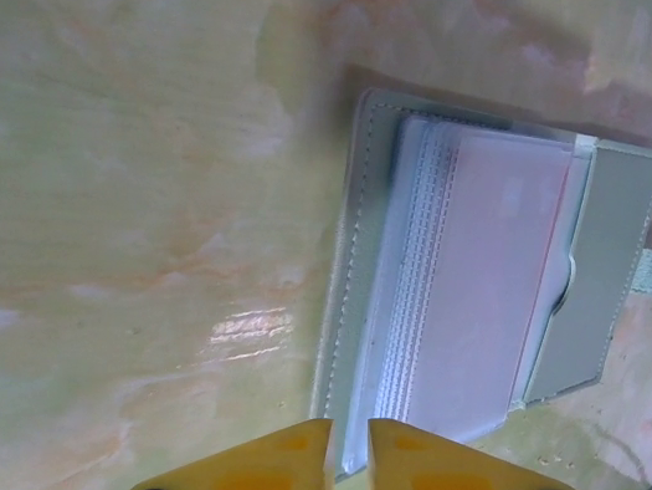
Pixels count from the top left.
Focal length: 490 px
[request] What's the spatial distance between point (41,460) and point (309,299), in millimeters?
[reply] roughly 63 millimeters
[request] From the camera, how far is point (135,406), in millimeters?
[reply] About 101 millimeters from the camera.
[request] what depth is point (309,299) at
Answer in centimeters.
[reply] Close to 11.9 centimeters.
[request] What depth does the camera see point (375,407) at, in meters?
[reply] Somewhere near 0.128 meters.
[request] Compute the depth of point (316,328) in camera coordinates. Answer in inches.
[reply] 4.8 inches or so.
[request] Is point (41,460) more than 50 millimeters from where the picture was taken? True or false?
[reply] True
